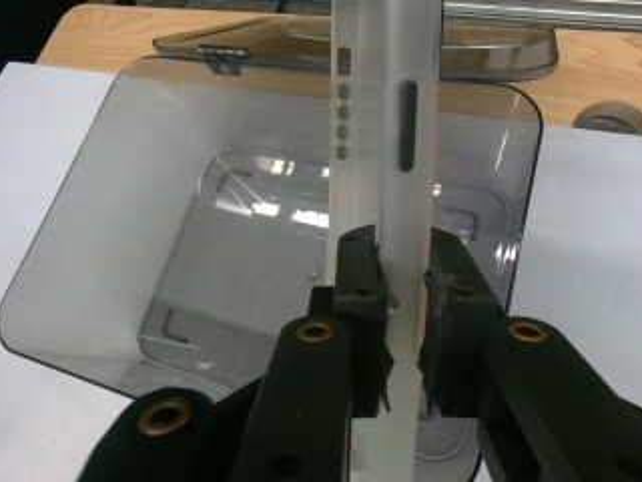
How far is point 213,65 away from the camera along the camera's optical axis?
0.24 metres

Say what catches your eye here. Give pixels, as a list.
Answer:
- clear box [77,272]
- phone [384,149]

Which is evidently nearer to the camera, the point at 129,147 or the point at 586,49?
the point at 129,147

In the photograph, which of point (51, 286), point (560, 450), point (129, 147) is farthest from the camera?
point (129, 147)

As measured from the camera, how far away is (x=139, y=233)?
29.9 cm

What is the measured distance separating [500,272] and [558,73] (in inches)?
6.49

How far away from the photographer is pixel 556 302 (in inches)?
9.40

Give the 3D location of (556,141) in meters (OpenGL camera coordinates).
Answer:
(0.152, 0.064, -0.269)

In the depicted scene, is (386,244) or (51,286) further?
(51,286)

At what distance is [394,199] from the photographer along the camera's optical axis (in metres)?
0.09

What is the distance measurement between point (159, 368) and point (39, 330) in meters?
0.09

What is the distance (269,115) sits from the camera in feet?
1.12

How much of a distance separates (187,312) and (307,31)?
0.25m

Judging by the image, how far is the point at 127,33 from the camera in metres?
0.45

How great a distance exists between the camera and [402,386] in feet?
0.30

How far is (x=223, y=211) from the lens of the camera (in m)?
0.33

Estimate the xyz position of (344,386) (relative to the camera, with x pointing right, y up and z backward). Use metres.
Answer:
(0.003, -0.020, -0.060)

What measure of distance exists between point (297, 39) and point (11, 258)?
29.6 centimetres
